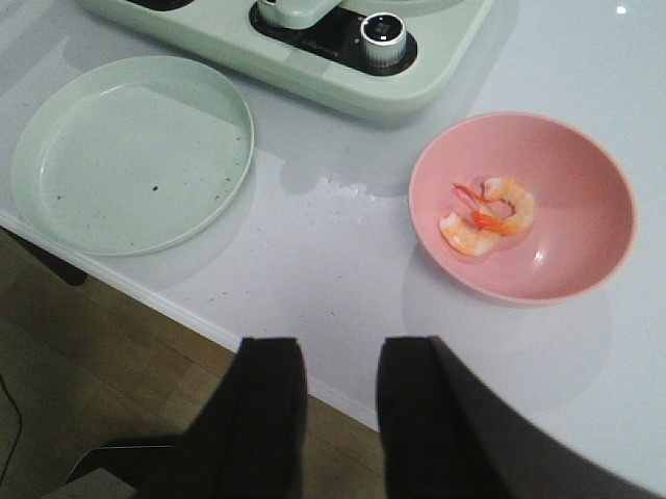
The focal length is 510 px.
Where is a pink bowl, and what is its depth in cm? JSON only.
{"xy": [577, 243], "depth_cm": 33.2}
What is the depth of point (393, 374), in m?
0.097
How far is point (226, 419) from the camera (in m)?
0.084
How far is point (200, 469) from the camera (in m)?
0.073
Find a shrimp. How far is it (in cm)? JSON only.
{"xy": [507, 189], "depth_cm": 35.9}
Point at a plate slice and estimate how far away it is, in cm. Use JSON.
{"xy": [132, 158], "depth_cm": 40.7}
